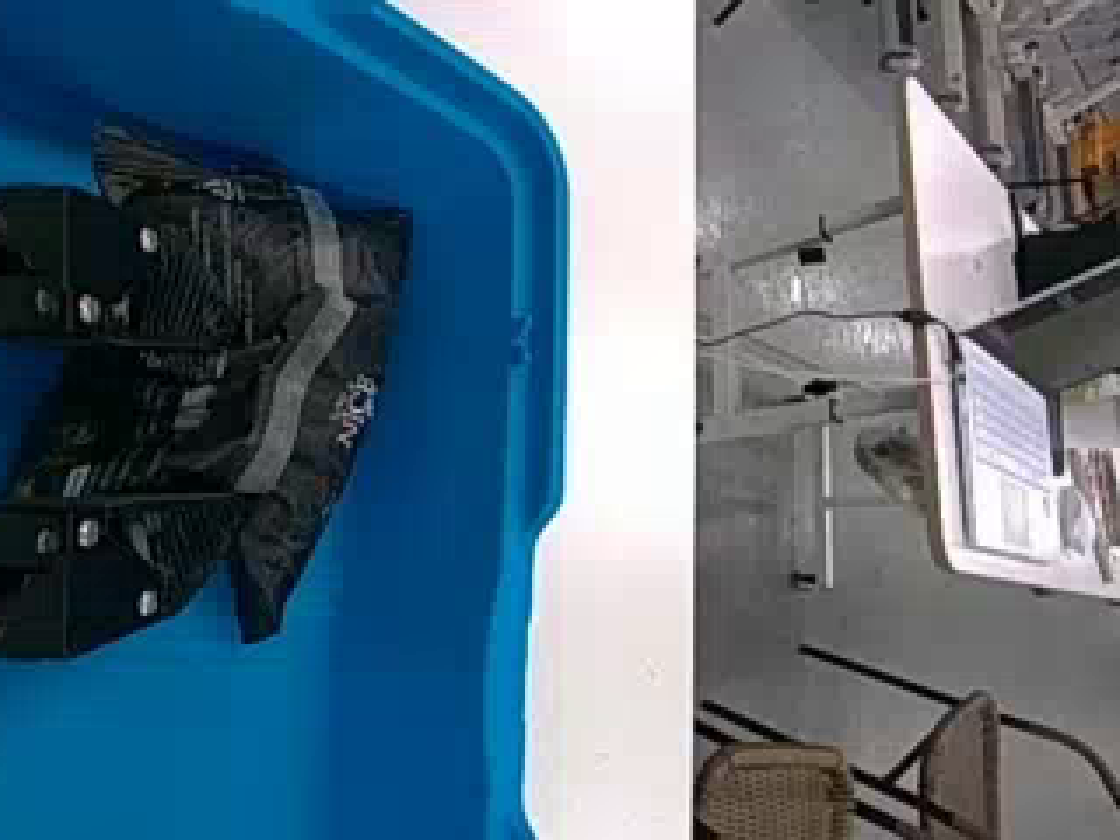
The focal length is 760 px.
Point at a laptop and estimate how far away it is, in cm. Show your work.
Pixel: (1013, 530)
Endpoints: (1000, 362), (1014, 558)
Apparent size = √((1014 − 1000)² + (558 − 362)²) = 196 px
Real size ≈ 24.3 cm
Distance = focal length × real size / apparent size = 760 × 24.3 / 196 = 94.2 cm
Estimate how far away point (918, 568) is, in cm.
258.0
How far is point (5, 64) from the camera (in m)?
0.179
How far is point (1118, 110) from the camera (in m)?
4.967
